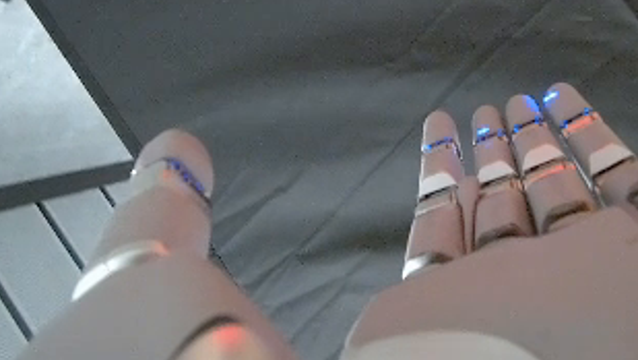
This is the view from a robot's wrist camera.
> Depth of the point at x=550, y=38 from the viewer?
(A) 115 cm
(B) 56 cm
(B) 56 cm
> distance from camera to the point at x=321, y=44?
(A) 110 cm
(B) 75 cm
(B) 75 cm
> The point at x=550, y=38 from the point at x=102, y=166, distance?
(A) 182 cm
(B) 86 cm
(A) 182 cm
> How much is the distance from the point at x=500, y=1 to the point at x=389, y=168?
(A) 7 cm
(B) 29 cm
(C) 14 cm
(B) 29 cm
